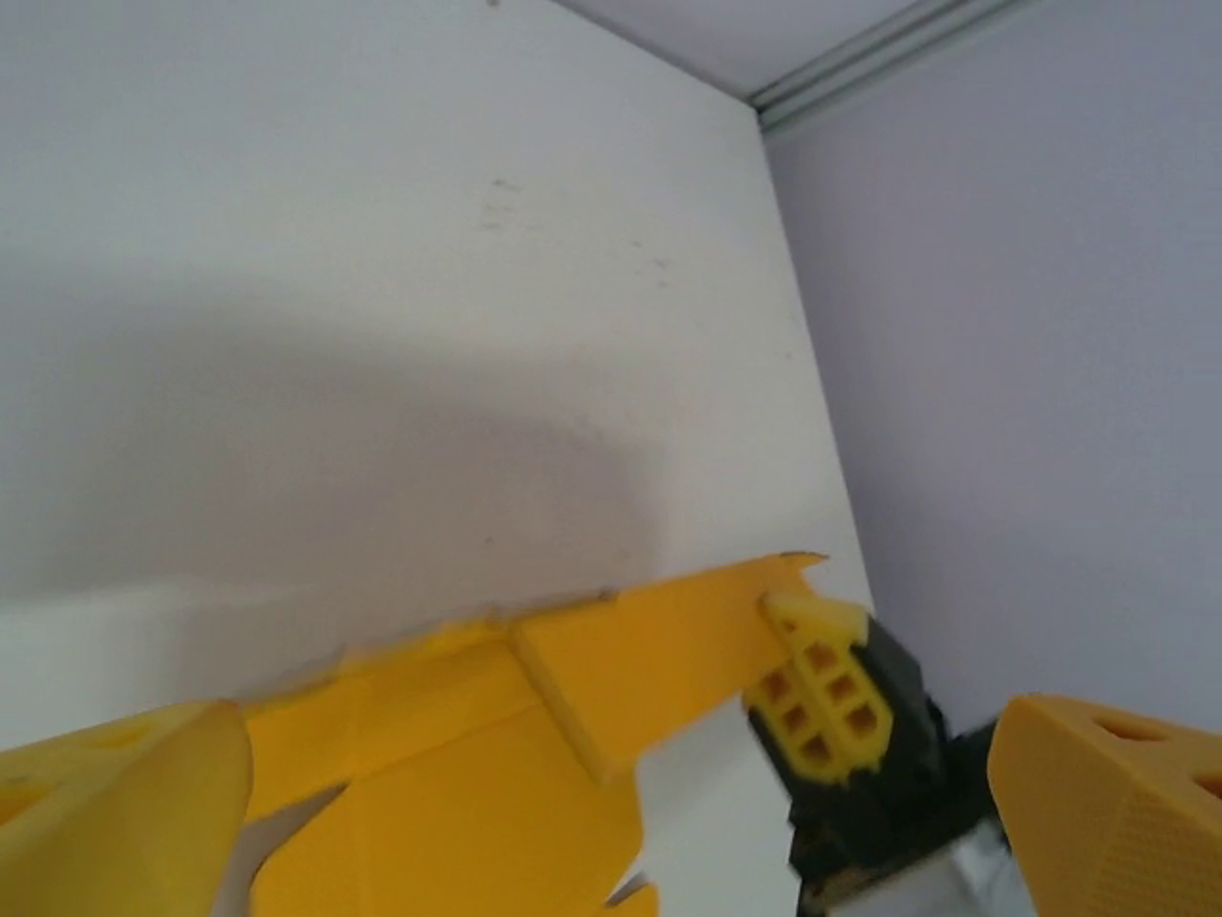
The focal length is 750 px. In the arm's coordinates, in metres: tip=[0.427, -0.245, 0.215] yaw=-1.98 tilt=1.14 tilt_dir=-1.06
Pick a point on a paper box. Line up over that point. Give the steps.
Paper box: at (476, 744)
Spot straight below the gripper: (54, 729)
Gap right in the picture ~ 0.154 m
Gap up in the picture ~ -0.005 m
Picture right, in the arm's axes = (cos(yaw), sin(yaw)) = (cos(-1.98), sin(-1.98)) = (-0.398, -0.917)
Picture up, in the arm's axes = (-sin(yaw), cos(yaw)) = (0.917, -0.398)
Move = gap right * picture right + gap up * picture up = 0.154 * (-0.398, -0.917) + (-0.005) * (0.917, -0.398) = (-0.066, -0.139) m
Target = tip + move = (0.427, -0.245) + (-0.066, -0.139) = (0.361, -0.384) m
Distance to move = sqrt((-0.066)**2 + (-0.139)**2) = 0.154 m
Lined up already (within 0.02 m)? 0.154 >= 0.02, so no
